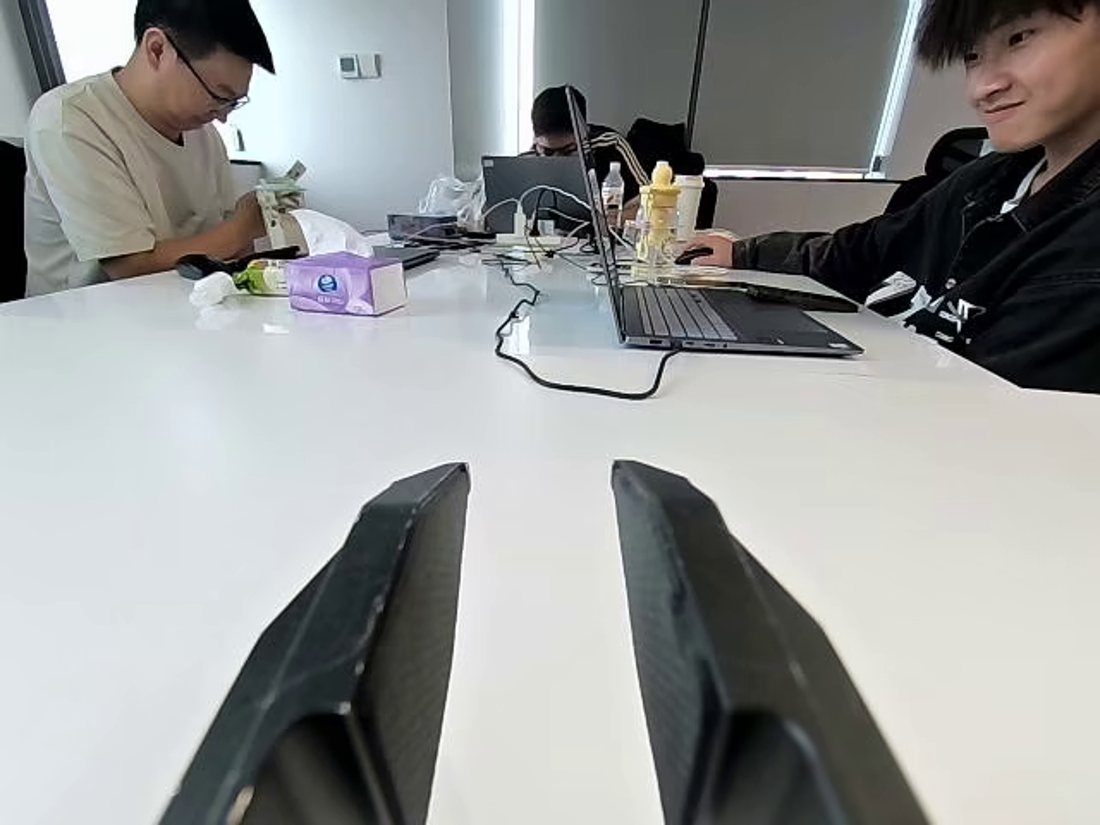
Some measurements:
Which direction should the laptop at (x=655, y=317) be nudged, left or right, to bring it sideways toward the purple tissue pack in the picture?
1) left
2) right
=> 1
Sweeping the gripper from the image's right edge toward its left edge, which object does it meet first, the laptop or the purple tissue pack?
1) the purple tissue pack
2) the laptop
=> 2
